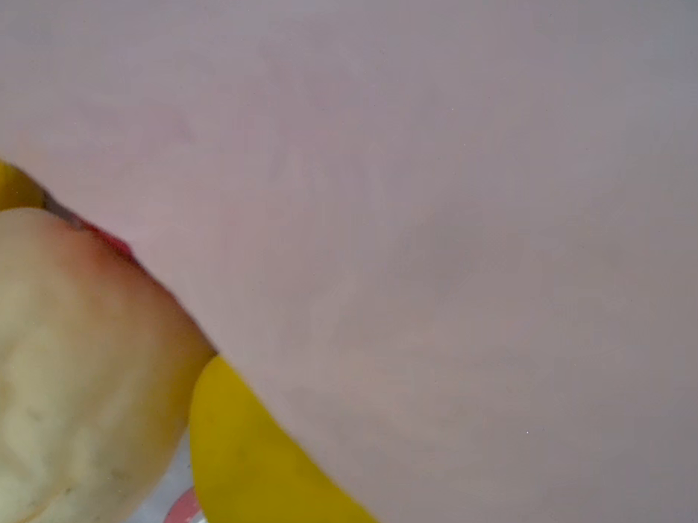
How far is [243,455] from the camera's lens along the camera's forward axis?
9.6cm

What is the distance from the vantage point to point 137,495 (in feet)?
0.349

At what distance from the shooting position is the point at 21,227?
0.105m

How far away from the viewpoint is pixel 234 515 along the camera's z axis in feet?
0.312

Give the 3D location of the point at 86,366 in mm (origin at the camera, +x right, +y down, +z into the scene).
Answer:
(-51, 19, 98)

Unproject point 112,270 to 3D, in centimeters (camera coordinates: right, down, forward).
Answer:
(-5.0, 0.2, 10.8)

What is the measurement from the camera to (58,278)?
0.100m

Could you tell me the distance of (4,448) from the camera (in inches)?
3.61

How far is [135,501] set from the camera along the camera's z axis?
0.107 metres

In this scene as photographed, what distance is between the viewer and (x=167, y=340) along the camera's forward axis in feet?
0.358

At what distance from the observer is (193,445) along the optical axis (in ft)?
0.324
